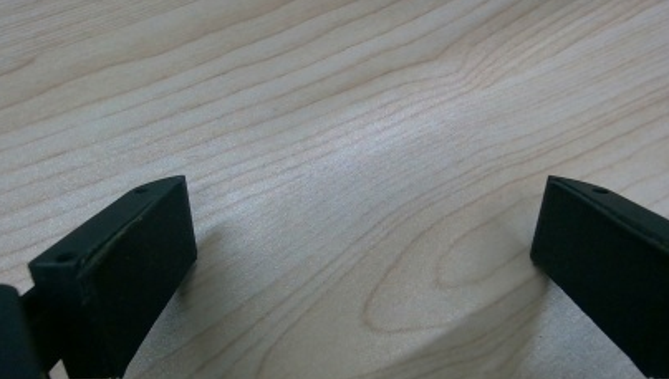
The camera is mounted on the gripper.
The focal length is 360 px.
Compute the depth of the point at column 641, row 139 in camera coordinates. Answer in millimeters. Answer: 135mm
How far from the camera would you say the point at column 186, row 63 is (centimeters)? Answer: 14.4cm
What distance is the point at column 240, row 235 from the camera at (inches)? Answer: 4.3in
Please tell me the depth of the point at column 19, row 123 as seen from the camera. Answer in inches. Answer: 5.3in
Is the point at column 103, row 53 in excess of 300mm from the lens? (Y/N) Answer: N
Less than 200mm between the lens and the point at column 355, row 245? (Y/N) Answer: Y
